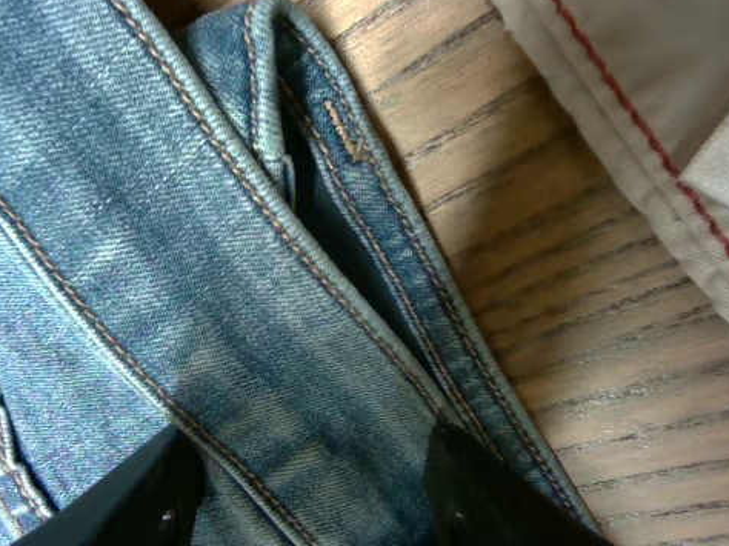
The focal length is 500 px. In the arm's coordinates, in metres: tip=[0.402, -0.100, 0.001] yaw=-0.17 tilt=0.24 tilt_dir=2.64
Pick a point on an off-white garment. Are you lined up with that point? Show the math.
Off-white garment: pixel (675, 68)
Where the gripper would land: (312, 450)
Gap right in the picture ≈ 0.047 m
Gap up in the picture ≈ 0.068 m
Picture right, in the arm's axes = (cos(yaw), sin(yaw)) = (cos(-0.17), sin(-0.17)) = (0.986, -0.169)
Picture up, in the arm's axes = (-sin(yaw), cos(yaw)) = (0.169, 0.986)
Move = gap right · picture right + gap up · picture up = 0.047 · (0.986, -0.169) + 0.068 · (0.169, 0.986) = (0.058, 0.059) m
Goal = tip + move = (0.402, -0.100) + (0.058, 0.059) = (0.460, -0.041) m
Distance to move = √(0.058² + 0.059²) = 0.083 m
Lined up (within 0.02 m)? 0.083 ≥ 0.02, so no
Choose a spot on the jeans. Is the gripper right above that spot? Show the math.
Jeans: pixel (136, 259)
Where the gripper would land: (312, 450)
Gap right in the picture ≈ -0.032 m
Gap up in the picture ≈ 0.037 m
Picture right, in the arm's axes = (cos(yaw), sin(yaw)) = (cos(-0.17), sin(-0.17)) = (0.986, -0.169)
Picture up, in the arm's axes = (-sin(yaw), cos(yaw)) = (0.169, 0.986)
Move = gap right · picture right + gap up · picture up = -0.032 · (0.986, -0.169) + 0.037 · (0.169, 0.986) = (-0.025, 0.042) m
Goal = tip + move = (0.402, -0.100) + (-0.025, 0.042) = (0.377, -0.058) m
Distance to move = √((-0.025)² + 0.042²) = 0.049 m
Lined up (within 0.02 m)? 0.049 ≥ 0.02, so no
